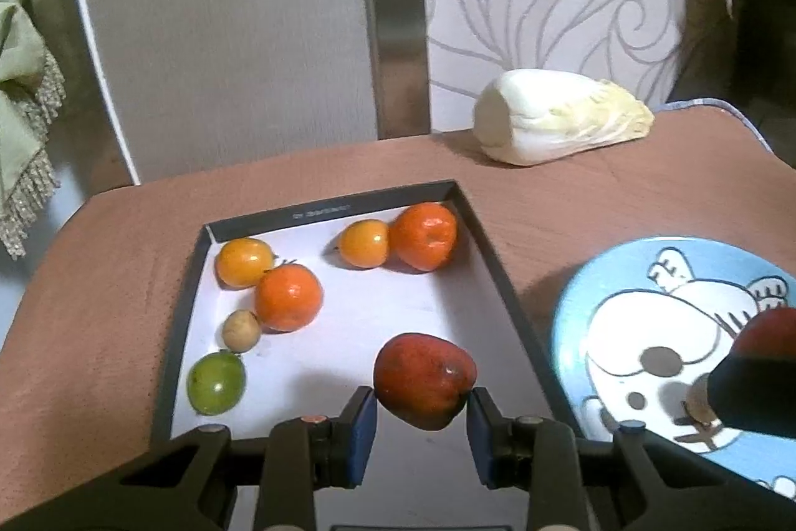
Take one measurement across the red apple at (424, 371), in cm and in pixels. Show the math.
Actual size ≈ 3.0 cm
Edge pixels: (401, 419), (441, 339)
Size in the image = sqrt((441 - 401)^2 + (419 - 339)^2) = 89 px
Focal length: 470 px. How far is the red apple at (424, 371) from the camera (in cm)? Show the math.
Distance = focal length * actual size / size in the image = 470 * 3.0 / 89 = 15.8 cm
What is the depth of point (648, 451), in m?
0.084
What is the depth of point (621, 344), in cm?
23.8
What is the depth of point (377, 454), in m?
0.205
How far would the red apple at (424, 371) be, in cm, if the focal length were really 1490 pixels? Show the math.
Distance = focal length * actual size / size in the image = 1490 * 3.0 / 89 = 50.2 cm
